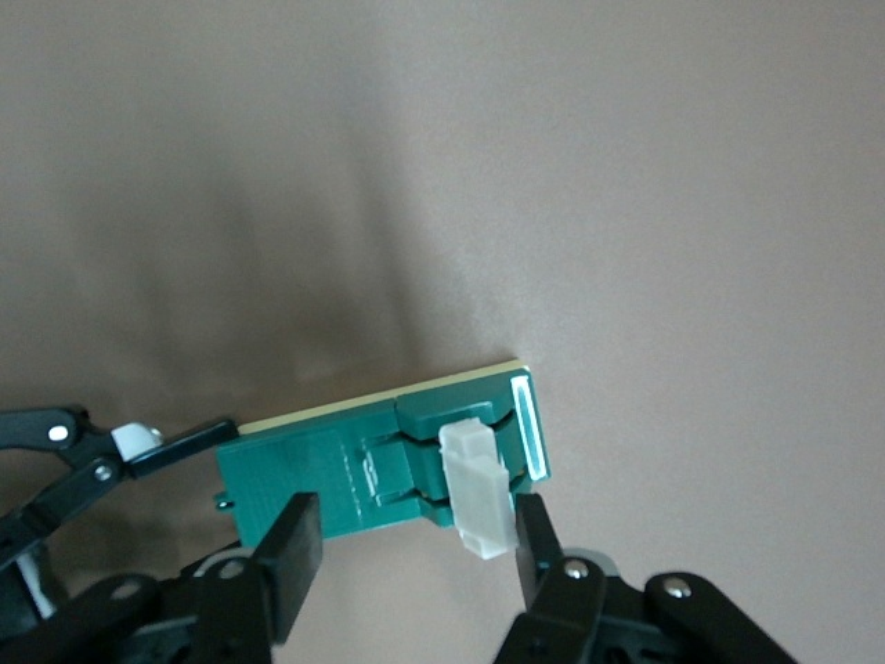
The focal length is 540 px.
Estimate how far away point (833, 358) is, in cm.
23.8
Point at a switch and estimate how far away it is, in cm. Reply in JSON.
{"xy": [332, 464], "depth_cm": 19.4}
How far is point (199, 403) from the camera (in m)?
0.218
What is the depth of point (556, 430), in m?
0.231
